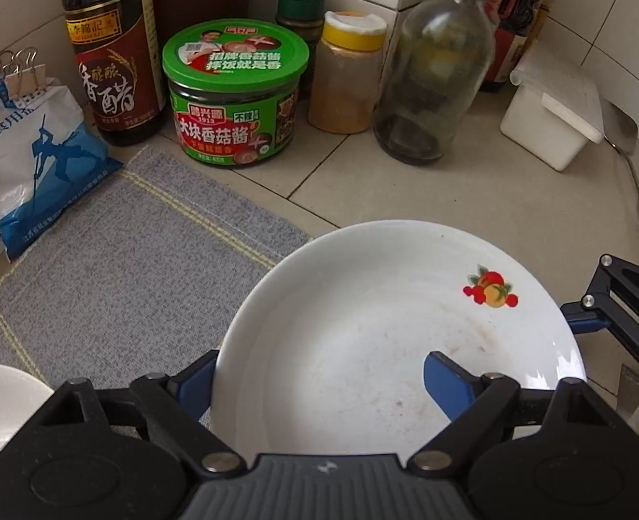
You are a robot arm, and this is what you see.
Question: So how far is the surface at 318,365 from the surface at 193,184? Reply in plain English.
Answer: Measured point to point, the surface at 318,365 and the surface at 193,184 are 15.7 cm apart.

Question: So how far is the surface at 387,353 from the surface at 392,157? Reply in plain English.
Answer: Measured point to point, the surface at 387,353 and the surface at 392,157 are 17.7 cm apart.

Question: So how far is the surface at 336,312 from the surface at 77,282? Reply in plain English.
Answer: Measured point to point, the surface at 336,312 and the surface at 77,282 are 16.2 cm apart.

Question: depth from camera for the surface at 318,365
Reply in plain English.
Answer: From the viewpoint of this photo, the surface at 318,365 is 15.8 cm away.

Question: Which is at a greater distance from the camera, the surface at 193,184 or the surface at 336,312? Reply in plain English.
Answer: Between the surface at 193,184 and the surface at 336,312, the more distant from the lens is the surface at 193,184.

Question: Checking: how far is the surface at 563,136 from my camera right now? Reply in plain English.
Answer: The distance between the camera and the surface at 563,136 comes out to 28.5 cm.

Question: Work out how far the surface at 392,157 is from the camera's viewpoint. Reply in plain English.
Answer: In this image, the depth of the surface at 392,157 is roughly 28.4 cm.

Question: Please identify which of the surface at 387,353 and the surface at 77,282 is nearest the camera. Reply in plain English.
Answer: The surface at 387,353 and the surface at 77,282 differ in depth, and the closer of them is the surface at 387,353.

